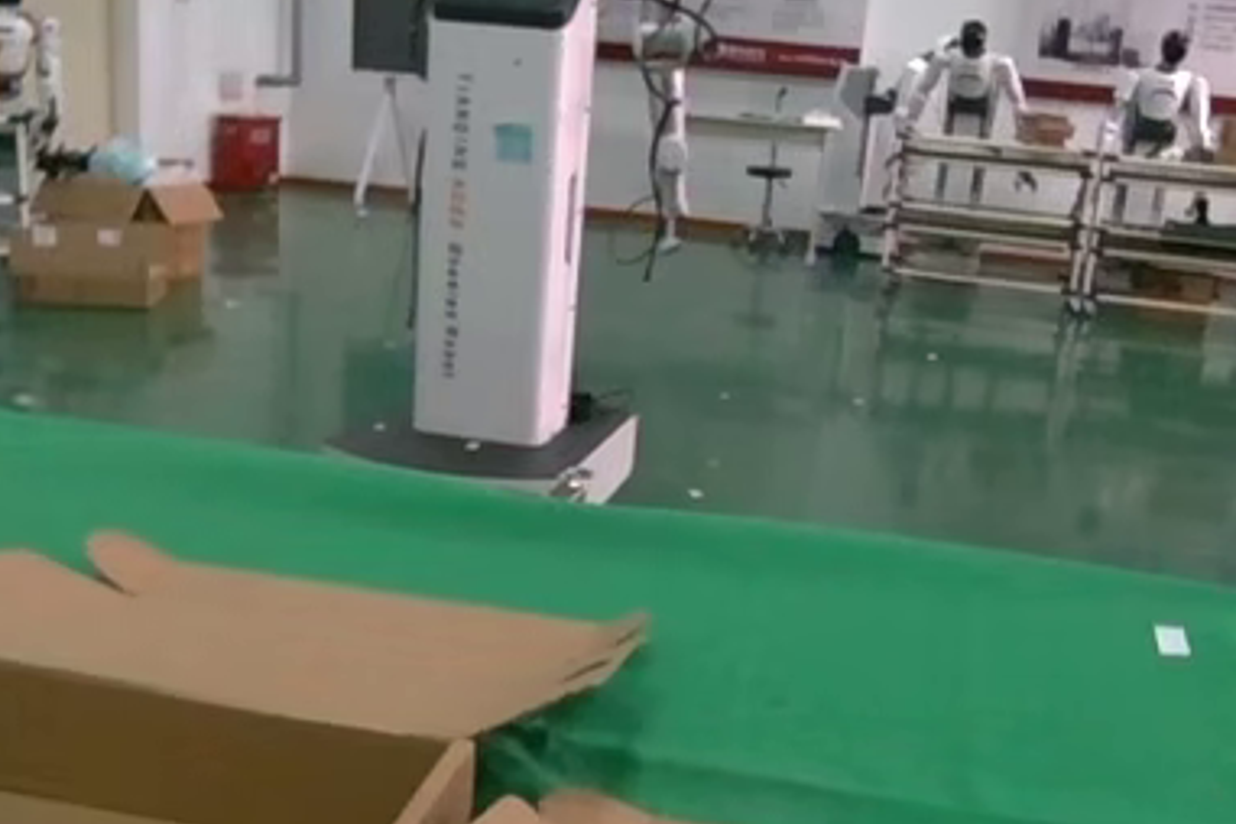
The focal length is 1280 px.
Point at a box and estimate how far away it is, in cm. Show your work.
Pixel: (102, 241)
Endpoints: (14, 237), (205, 247)
Size in the image = √((205 - 14)² + (247 - 237)²) = 191 px
Physical size ≈ 73.1 cm
Depth = focal length × physical size / size in the image = 1280 × 73.1 / 191 = 489.9 cm
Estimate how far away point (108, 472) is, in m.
0.829
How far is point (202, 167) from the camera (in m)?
6.898
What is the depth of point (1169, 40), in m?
6.289
